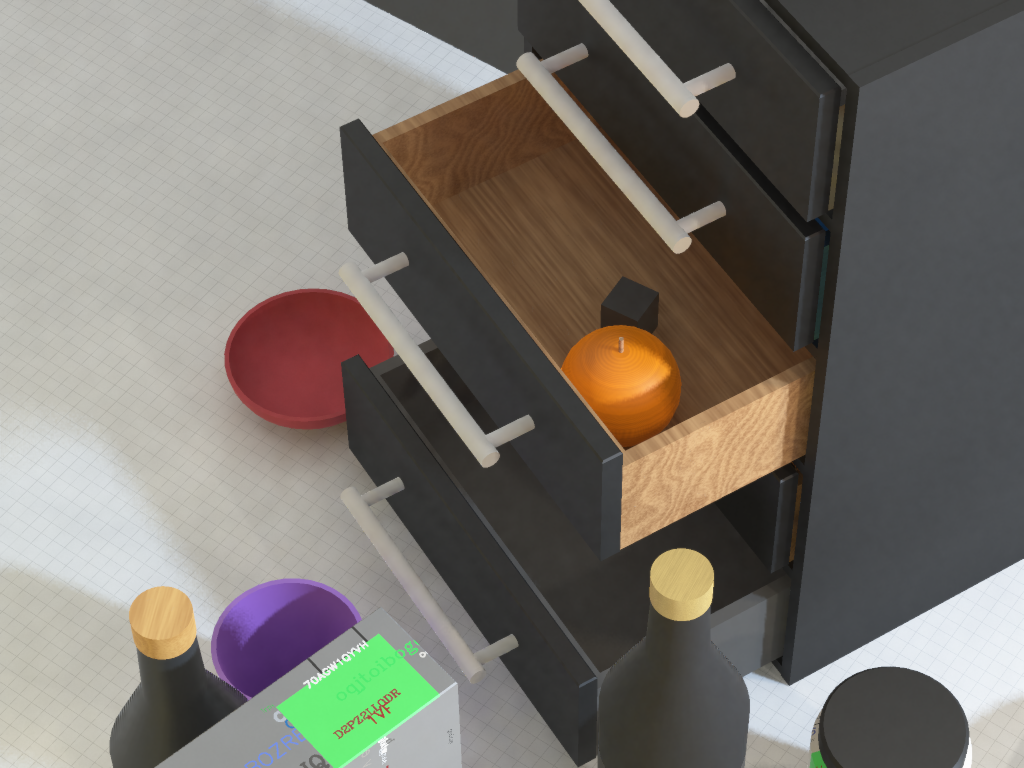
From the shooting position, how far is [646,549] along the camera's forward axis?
1.735 meters

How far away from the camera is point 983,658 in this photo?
1.699 m

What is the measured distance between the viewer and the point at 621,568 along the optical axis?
172.7cm

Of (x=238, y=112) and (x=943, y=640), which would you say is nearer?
(x=943, y=640)

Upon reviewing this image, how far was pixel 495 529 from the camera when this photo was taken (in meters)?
1.745

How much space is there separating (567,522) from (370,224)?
10.04 inches

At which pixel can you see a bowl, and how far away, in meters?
(300, 355), 1.838 meters

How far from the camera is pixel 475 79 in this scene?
1.989m

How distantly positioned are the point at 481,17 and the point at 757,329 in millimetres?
1022

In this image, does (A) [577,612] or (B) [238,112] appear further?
(B) [238,112]

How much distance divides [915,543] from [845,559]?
0.181ft

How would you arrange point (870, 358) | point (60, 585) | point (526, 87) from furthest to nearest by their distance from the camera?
point (60, 585), point (526, 87), point (870, 358)

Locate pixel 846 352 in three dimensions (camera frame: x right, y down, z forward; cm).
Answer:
(16.7, -1.6, 145.3)

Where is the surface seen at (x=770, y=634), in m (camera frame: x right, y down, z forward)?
(0.147, 0.143, 1.664)

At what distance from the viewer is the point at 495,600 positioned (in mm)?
1647

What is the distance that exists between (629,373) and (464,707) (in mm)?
282

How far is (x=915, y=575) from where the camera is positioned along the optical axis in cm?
167.7

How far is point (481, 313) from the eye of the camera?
1.492 m
